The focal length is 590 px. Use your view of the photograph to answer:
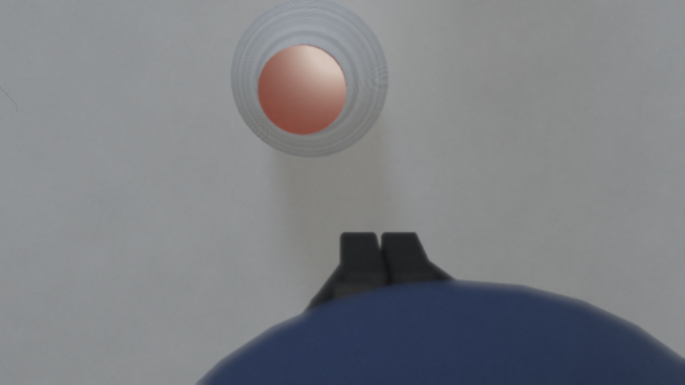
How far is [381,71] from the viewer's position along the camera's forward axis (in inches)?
9.19

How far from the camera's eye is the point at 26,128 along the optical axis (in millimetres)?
342

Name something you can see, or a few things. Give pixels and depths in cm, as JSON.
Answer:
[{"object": "bottle", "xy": [309, 77], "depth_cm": 19.7}]

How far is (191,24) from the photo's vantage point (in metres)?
0.325

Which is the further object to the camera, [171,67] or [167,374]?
[167,374]

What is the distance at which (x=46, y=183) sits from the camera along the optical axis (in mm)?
350

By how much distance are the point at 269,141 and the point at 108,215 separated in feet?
0.533

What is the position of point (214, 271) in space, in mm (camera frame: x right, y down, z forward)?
(-80, 49, 365)

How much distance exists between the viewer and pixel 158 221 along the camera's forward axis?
0.356 metres

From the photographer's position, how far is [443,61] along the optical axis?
329 millimetres

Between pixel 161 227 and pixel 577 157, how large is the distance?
0.252m

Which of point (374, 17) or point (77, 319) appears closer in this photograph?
point (374, 17)

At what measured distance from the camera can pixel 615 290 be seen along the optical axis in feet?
1.201

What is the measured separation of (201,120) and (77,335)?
0.542 feet

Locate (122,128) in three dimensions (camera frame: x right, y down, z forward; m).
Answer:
(-0.128, -0.037, 0.341)

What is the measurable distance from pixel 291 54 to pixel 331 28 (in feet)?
0.104

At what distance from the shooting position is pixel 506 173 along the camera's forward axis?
0.347 meters

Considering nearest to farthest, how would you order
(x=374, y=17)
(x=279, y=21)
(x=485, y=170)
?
1. (x=279, y=21)
2. (x=374, y=17)
3. (x=485, y=170)
